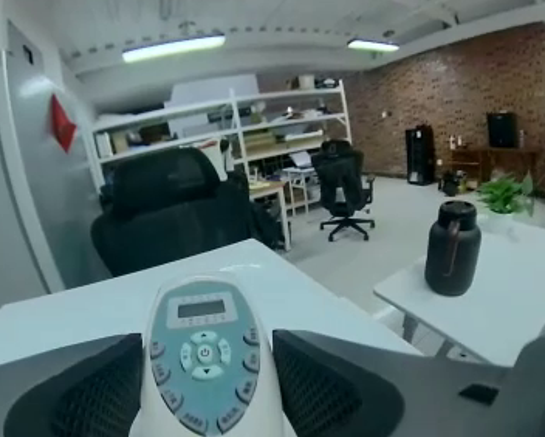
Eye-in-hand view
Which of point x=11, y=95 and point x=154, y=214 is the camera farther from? point x=154, y=214
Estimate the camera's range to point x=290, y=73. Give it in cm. 410 cm
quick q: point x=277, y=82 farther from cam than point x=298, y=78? yep
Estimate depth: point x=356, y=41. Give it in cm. 322 cm
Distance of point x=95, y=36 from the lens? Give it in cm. 186 cm
